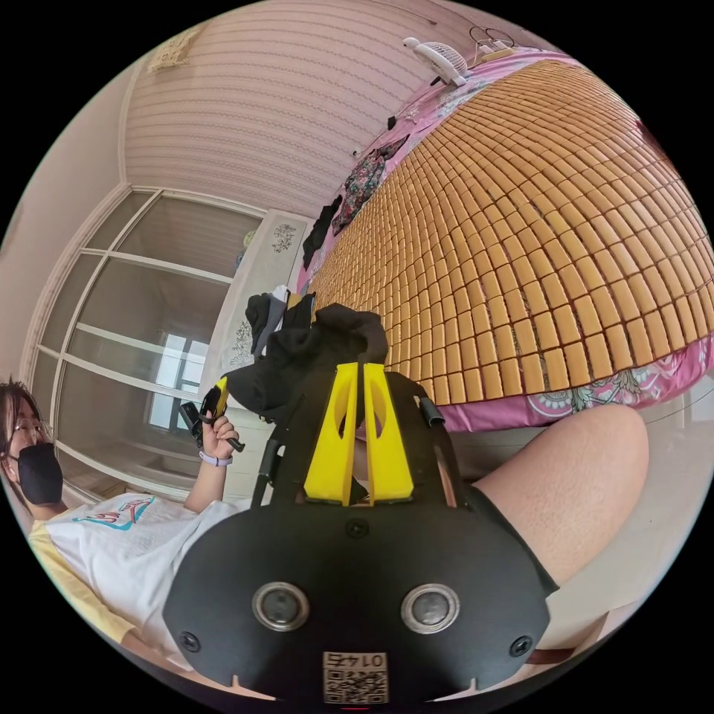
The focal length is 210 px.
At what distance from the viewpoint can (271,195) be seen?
5.005 feet

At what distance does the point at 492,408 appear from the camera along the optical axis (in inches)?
8.29

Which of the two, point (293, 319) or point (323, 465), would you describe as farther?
point (293, 319)

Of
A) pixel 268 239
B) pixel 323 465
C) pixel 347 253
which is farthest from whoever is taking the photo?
pixel 268 239

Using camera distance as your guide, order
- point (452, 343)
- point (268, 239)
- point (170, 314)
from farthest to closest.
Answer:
point (268, 239), point (170, 314), point (452, 343)

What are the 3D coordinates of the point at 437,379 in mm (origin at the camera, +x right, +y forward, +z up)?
(112, 273, -20)

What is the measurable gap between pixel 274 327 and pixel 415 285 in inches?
29.62

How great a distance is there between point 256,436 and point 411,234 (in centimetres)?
145.3

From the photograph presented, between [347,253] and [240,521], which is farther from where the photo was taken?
[347,253]

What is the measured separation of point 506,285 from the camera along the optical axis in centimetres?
20.0

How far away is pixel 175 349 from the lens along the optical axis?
1.167 metres

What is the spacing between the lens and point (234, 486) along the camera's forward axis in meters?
1.145

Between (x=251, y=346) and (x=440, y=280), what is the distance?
1298 millimetres

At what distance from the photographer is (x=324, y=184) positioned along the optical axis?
1453 mm

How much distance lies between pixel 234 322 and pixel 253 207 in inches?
53.64

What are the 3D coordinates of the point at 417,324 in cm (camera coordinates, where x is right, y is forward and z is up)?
(10.2, 33.2, 6.7)

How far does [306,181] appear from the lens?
4.653ft

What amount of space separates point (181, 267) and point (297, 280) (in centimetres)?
102.1

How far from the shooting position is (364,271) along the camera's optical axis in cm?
56.9

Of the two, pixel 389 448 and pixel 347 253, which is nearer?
pixel 389 448

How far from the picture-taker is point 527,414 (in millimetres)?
177

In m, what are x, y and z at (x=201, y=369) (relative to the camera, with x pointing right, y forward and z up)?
(-1.078, 1.217, -0.030)

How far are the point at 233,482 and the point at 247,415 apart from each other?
19.20 inches
